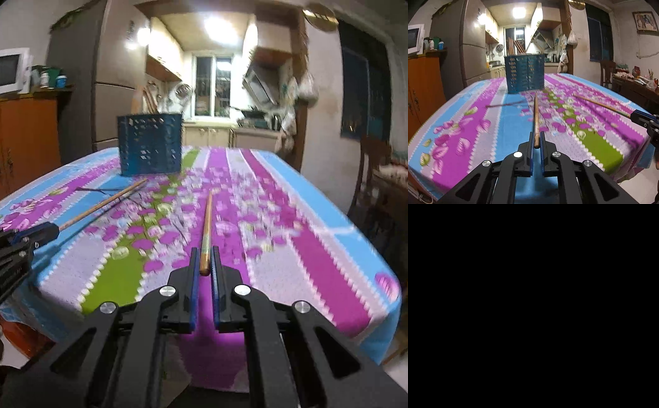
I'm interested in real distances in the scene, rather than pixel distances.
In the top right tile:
(1) Kindly provide the distance between the spot at 498,172 and the spot at 565,131. Roughly is fine. Reply in plain English.
Solution: Close to 14 centimetres.
(2) Camera-to-blue holder near 526,73 range? Roughly is fine. Reply in plain English.
Solution: Depth: 35 centimetres.
(3) Estimate depth: the spot at 565,131. Roughly is fine. Reply in plain English.
Solution: Approximately 17 centimetres.
(4) The spot at 521,74 from the blue holder near 526,73, distance? Roughly is fine. Reply in plain English.
Solution: 2 centimetres or so.
(5) Camera distance of the spot at 566,108? Roughly is fine. Reply in plain English.
Solution: Estimated at 25 centimetres.
(6) Compared with the spot at 591,102, is the spot at 548,171 closer to the camera?
Solution: yes
